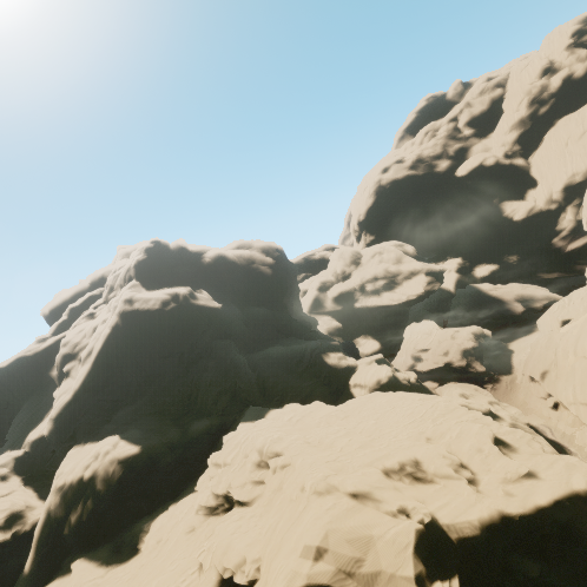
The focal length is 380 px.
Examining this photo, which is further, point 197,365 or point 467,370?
point 467,370

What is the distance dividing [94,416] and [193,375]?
38.6ft

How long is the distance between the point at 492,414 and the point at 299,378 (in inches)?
939

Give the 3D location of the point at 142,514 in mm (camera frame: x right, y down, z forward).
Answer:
(-13832, 20325, 34076)

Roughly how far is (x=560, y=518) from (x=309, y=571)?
15806mm

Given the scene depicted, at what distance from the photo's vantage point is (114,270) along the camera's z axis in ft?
219

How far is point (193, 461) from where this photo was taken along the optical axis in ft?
128

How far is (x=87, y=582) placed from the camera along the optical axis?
27509 mm

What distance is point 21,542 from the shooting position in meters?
35.0

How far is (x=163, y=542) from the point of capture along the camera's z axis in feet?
91.8

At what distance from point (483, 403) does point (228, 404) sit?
29537 mm

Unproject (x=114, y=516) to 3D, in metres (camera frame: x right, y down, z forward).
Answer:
(-15.78, 19.87, 32.99)

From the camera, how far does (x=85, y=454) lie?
3710 cm

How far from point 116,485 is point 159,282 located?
31397mm

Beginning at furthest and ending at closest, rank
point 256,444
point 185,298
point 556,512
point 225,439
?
1. point 185,298
2. point 225,439
3. point 256,444
4. point 556,512

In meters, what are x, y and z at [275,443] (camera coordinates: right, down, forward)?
(-1.45, 12.10, 29.78)

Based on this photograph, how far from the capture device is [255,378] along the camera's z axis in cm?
4963

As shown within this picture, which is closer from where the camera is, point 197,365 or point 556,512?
point 556,512

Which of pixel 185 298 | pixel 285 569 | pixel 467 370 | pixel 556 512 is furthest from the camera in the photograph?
pixel 467 370

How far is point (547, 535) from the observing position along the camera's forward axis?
21.9 metres

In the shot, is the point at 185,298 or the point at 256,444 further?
the point at 185,298

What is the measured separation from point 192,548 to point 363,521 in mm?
12916

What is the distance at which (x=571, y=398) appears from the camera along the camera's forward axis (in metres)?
42.2
